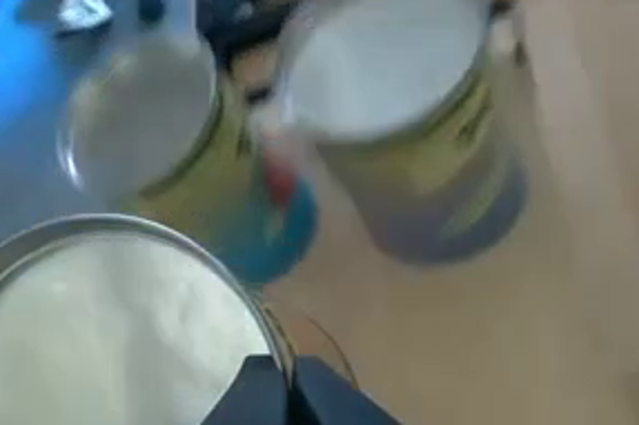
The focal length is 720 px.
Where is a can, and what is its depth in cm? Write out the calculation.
Location: (384, 63)
Edge pixels: (308, 136), (491, 97)
Size in pixels = √((491 - 308)² + (136 - 97)²) = 187 px
True size ≈ 5.6 cm
Depth = focal length × true size / size in pixels = 720 × 5.6 / 187 = 21.6 cm
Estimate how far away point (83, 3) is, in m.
2.140
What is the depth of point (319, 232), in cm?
31.3
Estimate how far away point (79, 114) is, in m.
0.270
